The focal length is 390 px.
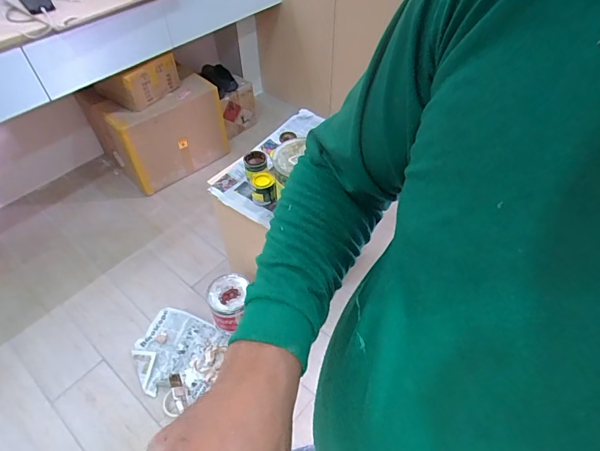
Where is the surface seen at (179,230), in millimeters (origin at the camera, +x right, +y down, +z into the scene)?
(-599, 25, 1911)

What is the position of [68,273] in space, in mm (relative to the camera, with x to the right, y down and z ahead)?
(-1029, 216, 1719)

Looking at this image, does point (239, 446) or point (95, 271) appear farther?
point (95, 271)

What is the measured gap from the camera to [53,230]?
1.87 meters

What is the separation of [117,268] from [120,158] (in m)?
0.64

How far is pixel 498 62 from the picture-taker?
18.8 cm

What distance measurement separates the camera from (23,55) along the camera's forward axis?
1.34 metres

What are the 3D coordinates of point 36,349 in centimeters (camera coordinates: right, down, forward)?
(-100.0, 46.9, 146.6)

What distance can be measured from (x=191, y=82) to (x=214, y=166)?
46.3cm

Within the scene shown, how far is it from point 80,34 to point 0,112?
0.41 meters

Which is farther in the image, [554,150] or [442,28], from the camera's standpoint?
[442,28]

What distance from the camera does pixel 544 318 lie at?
0.17 m

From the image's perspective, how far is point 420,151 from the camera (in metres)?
0.24

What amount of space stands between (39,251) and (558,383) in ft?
6.89

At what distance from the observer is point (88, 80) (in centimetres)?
156.8

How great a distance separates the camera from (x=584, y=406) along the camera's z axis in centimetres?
16.1

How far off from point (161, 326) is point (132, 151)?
86.7 cm

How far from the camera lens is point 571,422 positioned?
165mm

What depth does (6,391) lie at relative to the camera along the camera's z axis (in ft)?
4.50

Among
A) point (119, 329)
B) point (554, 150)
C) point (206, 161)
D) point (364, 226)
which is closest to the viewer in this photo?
point (554, 150)

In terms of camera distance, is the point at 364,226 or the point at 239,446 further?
the point at 364,226

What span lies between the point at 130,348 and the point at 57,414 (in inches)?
11.52

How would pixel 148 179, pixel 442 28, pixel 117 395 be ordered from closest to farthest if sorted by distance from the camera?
pixel 442 28 → pixel 117 395 → pixel 148 179
